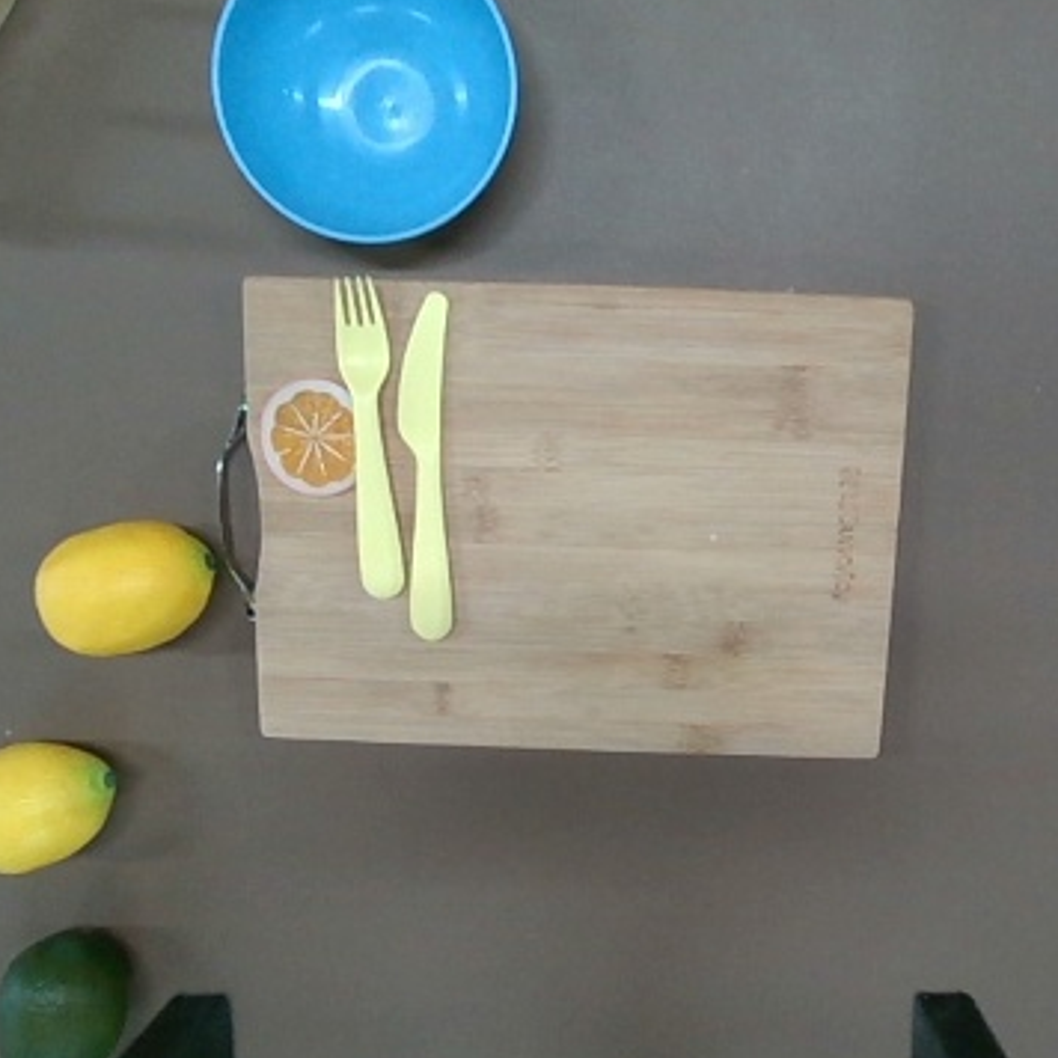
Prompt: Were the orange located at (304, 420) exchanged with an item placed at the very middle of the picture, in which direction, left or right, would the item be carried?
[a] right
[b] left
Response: b

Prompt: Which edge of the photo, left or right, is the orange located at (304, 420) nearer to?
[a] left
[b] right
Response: a

